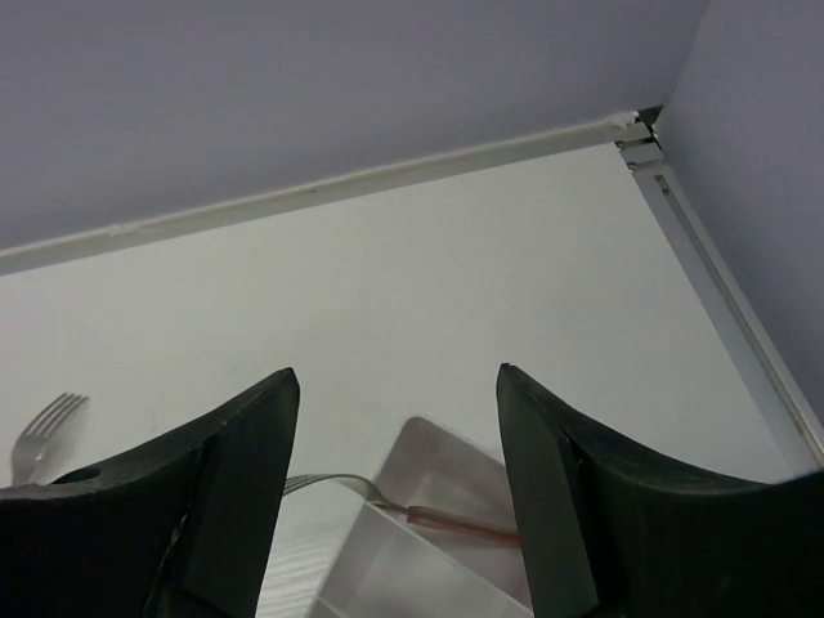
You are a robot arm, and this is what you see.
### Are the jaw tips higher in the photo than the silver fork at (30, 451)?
yes

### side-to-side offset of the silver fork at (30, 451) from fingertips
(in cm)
left by 28

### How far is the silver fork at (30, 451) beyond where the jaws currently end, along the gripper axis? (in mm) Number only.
84

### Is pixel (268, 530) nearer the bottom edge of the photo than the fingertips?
yes

